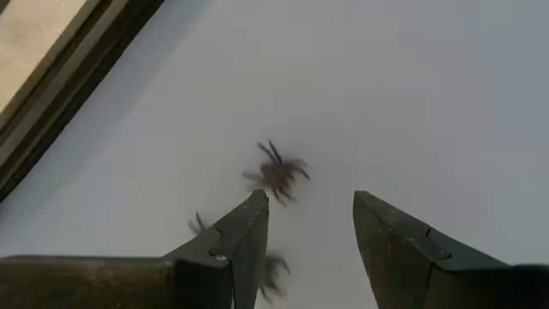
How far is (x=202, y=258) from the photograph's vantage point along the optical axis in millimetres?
58

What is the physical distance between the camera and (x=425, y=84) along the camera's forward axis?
13.9 cm

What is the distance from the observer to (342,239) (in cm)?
14.4

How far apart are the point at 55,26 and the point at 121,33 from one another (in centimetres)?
4.9

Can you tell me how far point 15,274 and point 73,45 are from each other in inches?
6.21

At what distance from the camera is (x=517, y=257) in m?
0.134

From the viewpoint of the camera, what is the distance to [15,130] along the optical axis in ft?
0.500

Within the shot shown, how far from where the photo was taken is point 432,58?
0.139 metres

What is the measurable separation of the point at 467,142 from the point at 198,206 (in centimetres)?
14.3

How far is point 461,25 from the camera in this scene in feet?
0.451

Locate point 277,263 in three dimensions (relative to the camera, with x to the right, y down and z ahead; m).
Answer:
(0.000, 0.057, 0.148)

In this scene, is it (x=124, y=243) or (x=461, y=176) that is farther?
(x=124, y=243)

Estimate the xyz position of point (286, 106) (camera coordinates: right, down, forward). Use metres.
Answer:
(0.005, -0.027, 0.148)

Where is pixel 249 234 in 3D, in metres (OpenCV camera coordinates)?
(-0.007, 0.020, 0.073)

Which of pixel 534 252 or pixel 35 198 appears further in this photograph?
pixel 35 198

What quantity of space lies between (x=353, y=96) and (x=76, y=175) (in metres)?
0.165

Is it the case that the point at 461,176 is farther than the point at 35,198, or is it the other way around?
the point at 35,198

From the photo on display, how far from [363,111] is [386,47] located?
35 mm

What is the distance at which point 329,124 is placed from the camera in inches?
5.72

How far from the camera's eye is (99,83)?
6.36 inches

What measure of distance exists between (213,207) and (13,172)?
0.395 ft
